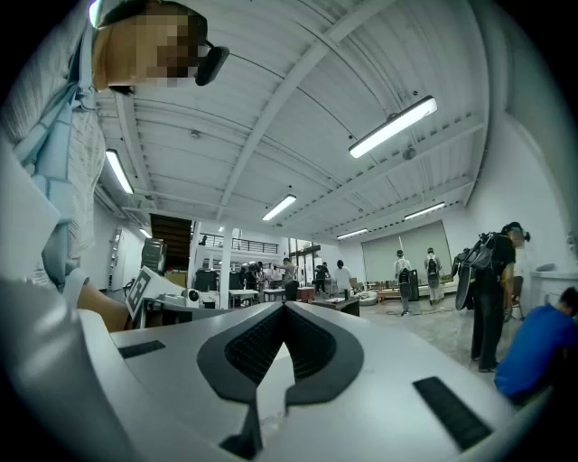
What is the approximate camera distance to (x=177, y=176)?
2141mm

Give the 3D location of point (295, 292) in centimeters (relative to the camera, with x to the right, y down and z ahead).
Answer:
(29.5, 169.0, 373.8)

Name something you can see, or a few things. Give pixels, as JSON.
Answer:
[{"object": "hall", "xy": [438, 270]}]

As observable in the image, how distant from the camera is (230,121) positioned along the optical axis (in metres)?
1.361

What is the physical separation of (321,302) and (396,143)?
9.490 feet

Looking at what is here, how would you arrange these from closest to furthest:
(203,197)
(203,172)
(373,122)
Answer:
(373,122), (203,172), (203,197)

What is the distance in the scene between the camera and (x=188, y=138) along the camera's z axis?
146.1 centimetres

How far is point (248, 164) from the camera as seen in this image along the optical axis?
83.96 inches

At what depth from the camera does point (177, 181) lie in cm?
228.4

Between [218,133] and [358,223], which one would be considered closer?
[218,133]

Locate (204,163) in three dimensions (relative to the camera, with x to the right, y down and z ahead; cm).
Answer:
(-140.1, -123.0, 198.1)

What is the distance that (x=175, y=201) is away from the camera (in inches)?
113.92

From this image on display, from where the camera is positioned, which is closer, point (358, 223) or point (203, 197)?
point (203, 197)

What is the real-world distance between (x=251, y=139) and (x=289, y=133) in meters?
0.523

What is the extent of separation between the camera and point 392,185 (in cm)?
252.6

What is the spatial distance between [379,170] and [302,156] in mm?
1397

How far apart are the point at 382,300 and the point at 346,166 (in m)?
5.111

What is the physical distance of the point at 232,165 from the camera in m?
2.103
